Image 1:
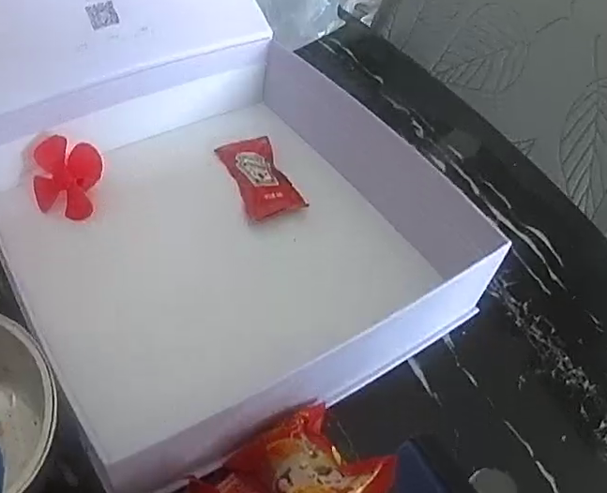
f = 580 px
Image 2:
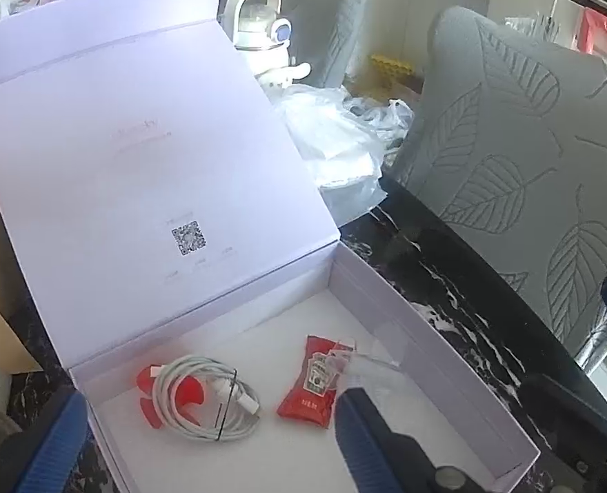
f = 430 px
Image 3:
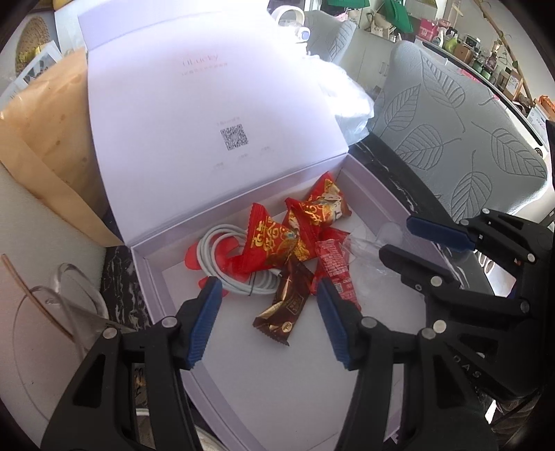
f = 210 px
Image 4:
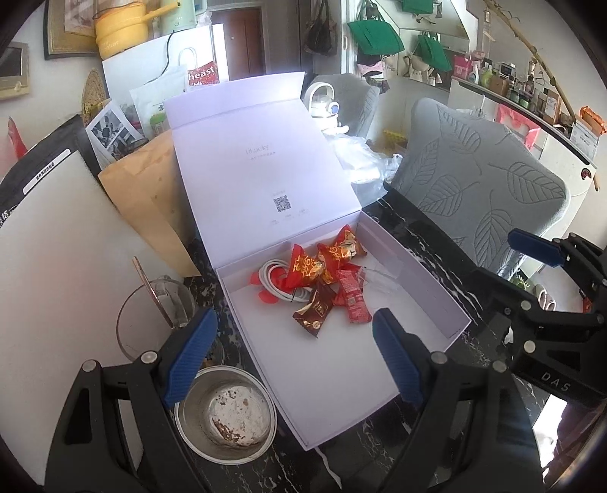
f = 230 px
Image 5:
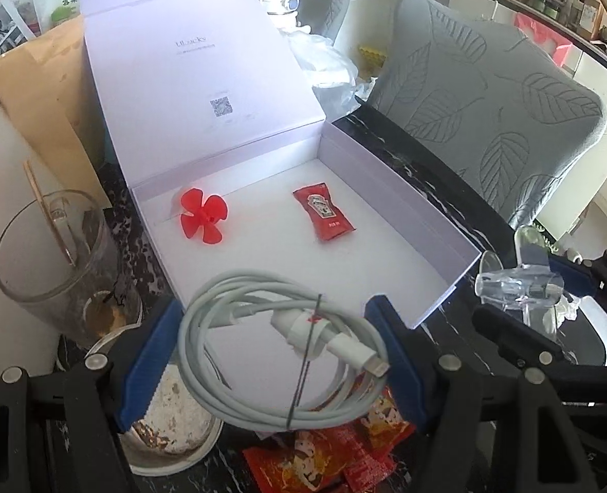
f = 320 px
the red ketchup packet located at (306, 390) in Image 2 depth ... 28.5 cm.
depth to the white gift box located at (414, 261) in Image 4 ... 26.5 cm.
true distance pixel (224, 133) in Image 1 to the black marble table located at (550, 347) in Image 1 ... 25.5 cm.
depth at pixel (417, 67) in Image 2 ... 215.3 cm.
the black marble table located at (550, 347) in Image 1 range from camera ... 31.7 cm.
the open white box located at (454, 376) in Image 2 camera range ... 27.3 cm.
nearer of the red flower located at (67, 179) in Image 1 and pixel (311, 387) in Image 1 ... Pixel (311, 387) in Image 1.
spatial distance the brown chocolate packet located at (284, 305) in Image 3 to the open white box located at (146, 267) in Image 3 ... 11.2 cm.
